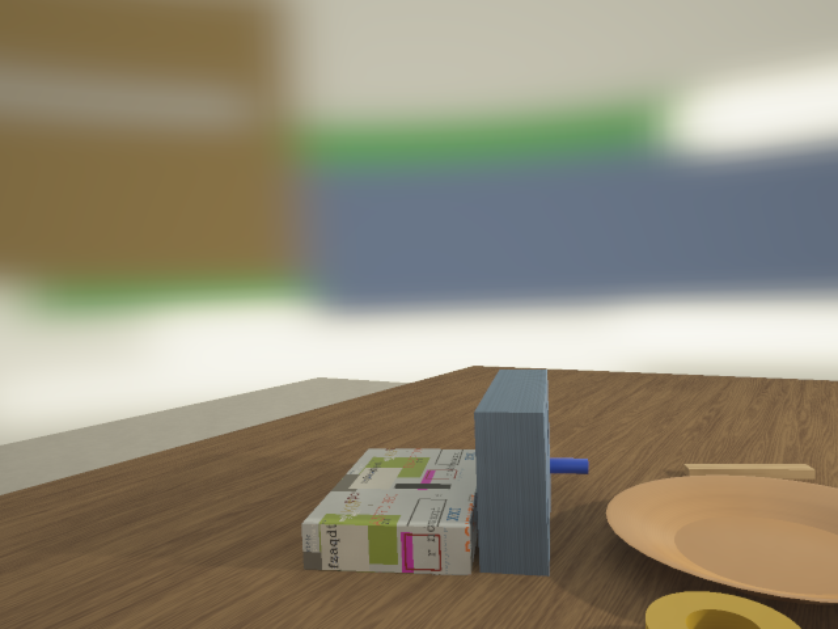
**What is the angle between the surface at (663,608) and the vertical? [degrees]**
90 deg

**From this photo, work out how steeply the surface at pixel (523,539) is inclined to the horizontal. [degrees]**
90 deg

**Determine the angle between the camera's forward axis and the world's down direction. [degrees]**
87 deg

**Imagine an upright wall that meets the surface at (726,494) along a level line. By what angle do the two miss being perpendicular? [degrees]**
24 deg

